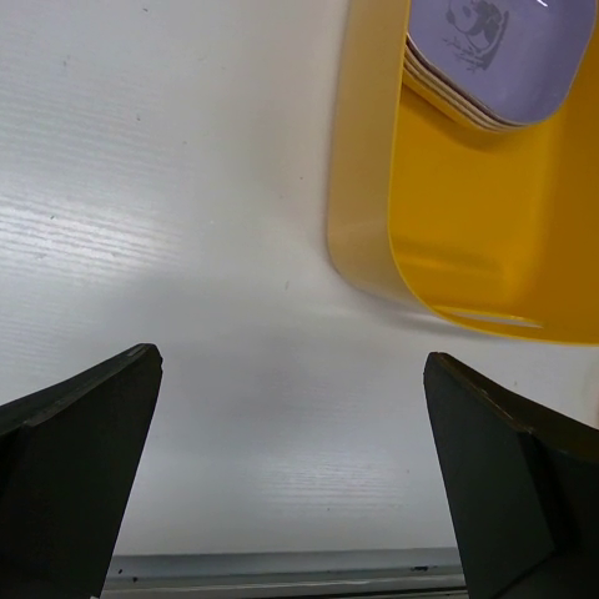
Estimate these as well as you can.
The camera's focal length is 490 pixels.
1. Please determine whether the stacked plates at (441, 97) exceeds 590 millimetres in straight-line distance from the gripper's fingertips.
no
2. Does a move to the right take the gripper away from the plastic bin at (509, 268)?
no
3. Is the lilac plate at (503, 44) offset to the left relative to the end effector?
no
4. Along the gripper's pointing axis, does a displacement of 600 millimetres leave the fingertips short of the plane level with the lilac plate at (503, 44)?
no
5. To get the stacked plates at (441, 97) to the plastic bin at (509, 268), which way does it have to go in the frame: down or up?
down
